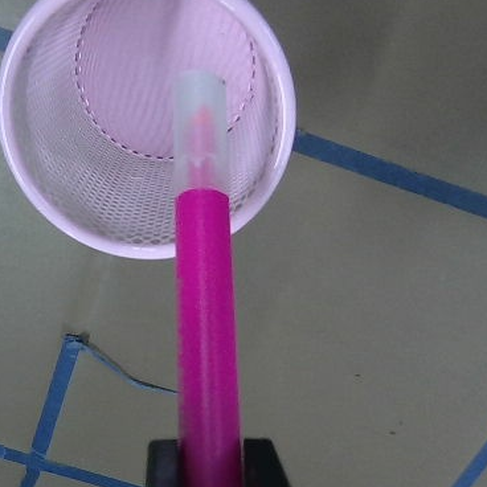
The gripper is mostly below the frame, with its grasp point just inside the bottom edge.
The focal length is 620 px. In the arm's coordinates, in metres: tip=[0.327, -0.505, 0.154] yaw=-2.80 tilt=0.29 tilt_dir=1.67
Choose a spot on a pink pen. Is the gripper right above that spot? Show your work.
Pink pen: pixel (211, 445)
Spot straight below the gripper: (210, 478)
Gap right in the picture ~ 0.000 m
Gap up in the picture ~ 0.018 m
Picture right, in the arm's axes = (cos(yaw), sin(yaw)) = (cos(-2.80), sin(-2.80)) = (-0.942, -0.335)
Picture up, in the arm's axes = (-sin(yaw), cos(yaw)) = (0.335, -0.942)
Move = gap right * picture right + gap up * picture up = 0.000 * (-0.942, -0.335) + 0.018 * (0.335, -0.942) = (0.006, -0.017) m
New position = tip + move = (0.327, -0.505) + (0.006, -0.017) = (0.333, -0.522) m
Distance to move = sqrt(0.006**2 + (-0.017)**2) = 0.018 m
Lined up (within 0.02 m)? 0.018 < 0.02, so yes
